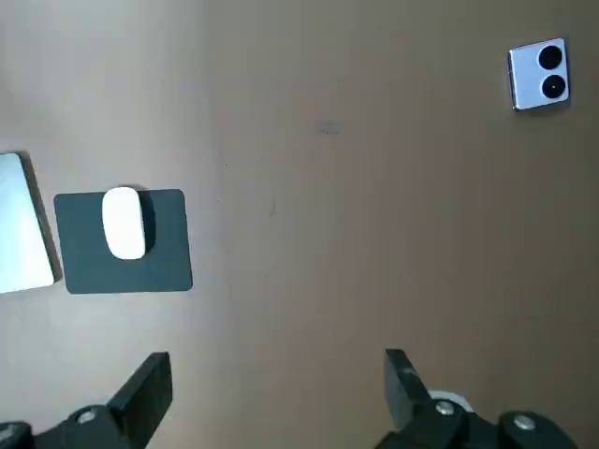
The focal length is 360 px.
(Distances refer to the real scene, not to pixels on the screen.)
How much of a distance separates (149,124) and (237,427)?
519 mm

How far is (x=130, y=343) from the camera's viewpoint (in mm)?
601

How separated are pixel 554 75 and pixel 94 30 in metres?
0.664

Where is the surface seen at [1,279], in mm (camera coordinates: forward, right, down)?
(586, -488, 87)

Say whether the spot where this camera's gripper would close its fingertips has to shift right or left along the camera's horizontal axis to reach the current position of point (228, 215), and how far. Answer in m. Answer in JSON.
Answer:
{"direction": "left", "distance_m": 0.103}

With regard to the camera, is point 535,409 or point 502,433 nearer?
point 502,433

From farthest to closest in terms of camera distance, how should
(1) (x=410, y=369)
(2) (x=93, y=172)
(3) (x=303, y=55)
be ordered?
(2) (x=93, y=172), (3) (x=303, y=55), (1) (x=410, y=369)

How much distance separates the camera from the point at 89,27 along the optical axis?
1.722ft

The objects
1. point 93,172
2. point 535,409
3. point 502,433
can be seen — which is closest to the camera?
point 502,433

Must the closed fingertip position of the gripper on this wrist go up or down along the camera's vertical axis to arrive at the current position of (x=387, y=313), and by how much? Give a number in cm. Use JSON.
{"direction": "down", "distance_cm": 8.7}

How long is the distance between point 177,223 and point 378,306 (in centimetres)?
34.5

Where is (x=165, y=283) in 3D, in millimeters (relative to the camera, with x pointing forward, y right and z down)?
(584, -219, 93)

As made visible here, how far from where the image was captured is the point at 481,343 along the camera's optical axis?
586mm

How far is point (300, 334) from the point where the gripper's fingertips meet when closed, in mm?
452

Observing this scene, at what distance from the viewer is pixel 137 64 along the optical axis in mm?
531

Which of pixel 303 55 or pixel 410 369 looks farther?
pixel 303 55

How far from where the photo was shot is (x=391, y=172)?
1.795 ft

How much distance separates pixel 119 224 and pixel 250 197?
8.13 inches

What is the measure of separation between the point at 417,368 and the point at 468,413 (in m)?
0.553

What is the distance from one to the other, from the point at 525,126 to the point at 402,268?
27.8cm

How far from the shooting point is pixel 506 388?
597 mm

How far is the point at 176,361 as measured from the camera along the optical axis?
0.604 m

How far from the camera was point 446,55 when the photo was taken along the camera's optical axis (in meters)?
0.519

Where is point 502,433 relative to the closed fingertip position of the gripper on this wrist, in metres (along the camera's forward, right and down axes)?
(-0.064, 0.060, -0.002)

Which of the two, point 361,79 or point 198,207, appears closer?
point 361,79

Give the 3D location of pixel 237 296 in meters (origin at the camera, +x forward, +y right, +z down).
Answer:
(0.584, -0.102, 0.114)

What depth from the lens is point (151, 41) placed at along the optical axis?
526 mm
